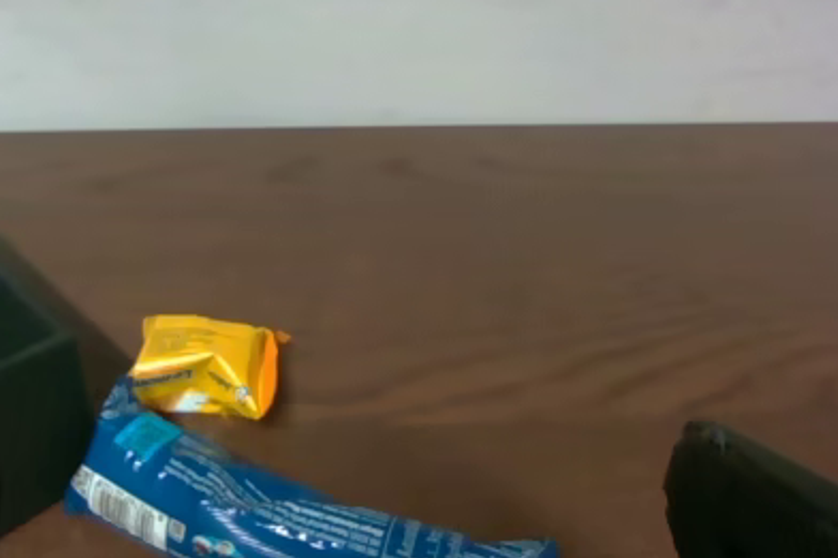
**Question:** Pushing the yellow packet @ x=202, y=373 from its left side in the image, would it travel toward the middle or the edge of the photo?
**Answer:** the middle

**Question:** Should a centred tool travel away from or towards the left side of the frame to grab the yellow packet @ x=202, y=373?
**Answer:** towards

